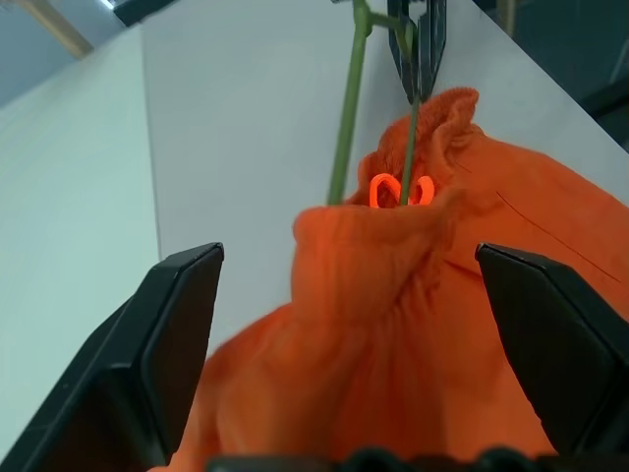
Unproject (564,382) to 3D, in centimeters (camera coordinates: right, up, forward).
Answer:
(4.6, -2.7, 7.0)

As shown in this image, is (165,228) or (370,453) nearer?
(370,453)

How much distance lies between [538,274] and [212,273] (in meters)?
0.07

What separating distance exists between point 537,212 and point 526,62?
0.14 metres

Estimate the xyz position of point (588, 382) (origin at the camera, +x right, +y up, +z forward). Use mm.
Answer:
(46, -25, 64)

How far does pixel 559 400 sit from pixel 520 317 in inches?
0.73

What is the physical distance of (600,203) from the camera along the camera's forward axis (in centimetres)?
22.9

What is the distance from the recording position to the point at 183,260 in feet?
0.27

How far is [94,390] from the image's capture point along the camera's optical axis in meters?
0.06

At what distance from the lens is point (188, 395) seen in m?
0.07

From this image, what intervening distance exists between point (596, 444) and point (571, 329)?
0.062 feet

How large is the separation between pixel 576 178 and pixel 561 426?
21.9 cm

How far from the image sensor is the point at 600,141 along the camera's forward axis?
255 millimetres

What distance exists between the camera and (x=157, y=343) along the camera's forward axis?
0.06 meters

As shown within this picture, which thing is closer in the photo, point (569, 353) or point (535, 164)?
point (569, 353)

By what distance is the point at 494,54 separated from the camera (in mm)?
319

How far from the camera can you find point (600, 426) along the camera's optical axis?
0.06m

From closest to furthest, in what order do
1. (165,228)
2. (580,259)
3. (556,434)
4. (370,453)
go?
(370,453)
(556,434)
(580,259)
(165,228)

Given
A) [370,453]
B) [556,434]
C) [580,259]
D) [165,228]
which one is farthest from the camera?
[165,228]

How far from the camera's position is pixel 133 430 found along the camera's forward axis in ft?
0.21

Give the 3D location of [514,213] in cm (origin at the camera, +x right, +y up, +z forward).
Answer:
(12.6, 1.4, 24.3)

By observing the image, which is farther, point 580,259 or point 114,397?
point 580,259

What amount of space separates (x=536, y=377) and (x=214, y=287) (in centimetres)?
7.4
